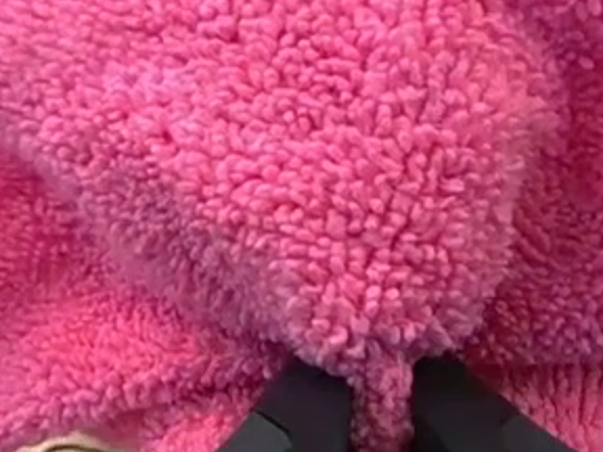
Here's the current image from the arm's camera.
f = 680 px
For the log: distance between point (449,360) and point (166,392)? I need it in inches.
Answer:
About 1.7in apart.
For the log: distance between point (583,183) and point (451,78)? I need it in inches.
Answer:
About 1.0in apart.
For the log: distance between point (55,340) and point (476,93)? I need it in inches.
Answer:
About 3.1in apart.
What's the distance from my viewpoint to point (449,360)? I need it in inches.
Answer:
I'd estimate 3.6in.
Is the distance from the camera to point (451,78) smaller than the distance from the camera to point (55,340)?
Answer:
yes
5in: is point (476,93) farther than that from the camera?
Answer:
no
